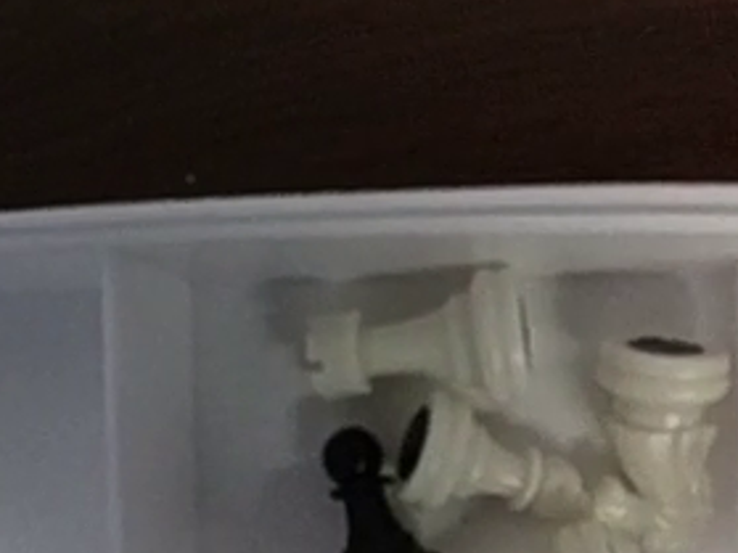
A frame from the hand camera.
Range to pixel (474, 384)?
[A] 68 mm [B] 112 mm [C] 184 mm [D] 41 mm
B
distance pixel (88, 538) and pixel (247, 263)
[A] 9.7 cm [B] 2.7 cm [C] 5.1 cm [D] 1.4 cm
C
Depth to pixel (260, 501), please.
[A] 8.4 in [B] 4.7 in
B
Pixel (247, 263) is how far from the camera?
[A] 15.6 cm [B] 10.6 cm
B
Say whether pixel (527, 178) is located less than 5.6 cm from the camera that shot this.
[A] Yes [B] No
B
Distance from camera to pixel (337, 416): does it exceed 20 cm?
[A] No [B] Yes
A
